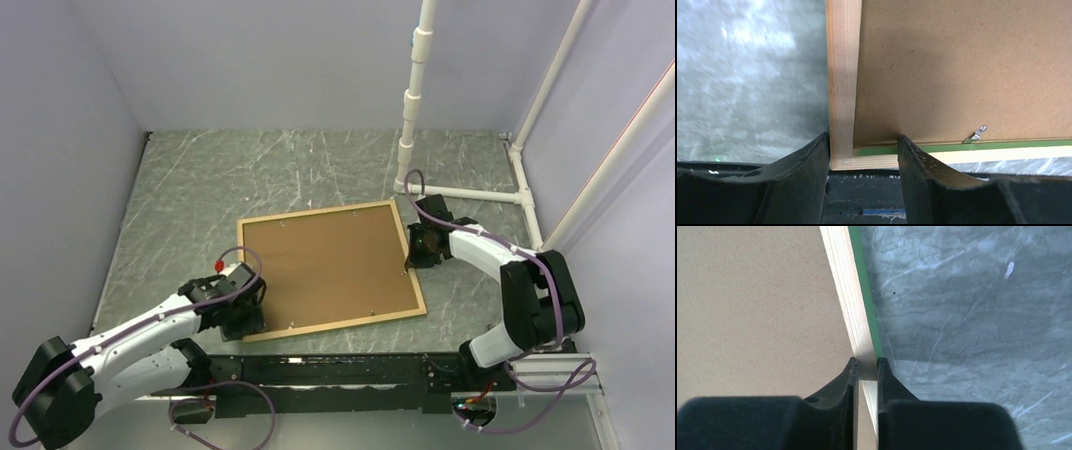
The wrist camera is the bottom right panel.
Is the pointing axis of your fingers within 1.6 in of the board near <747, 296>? no
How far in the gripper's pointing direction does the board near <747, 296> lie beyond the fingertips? 0.042 m from the fingertips.
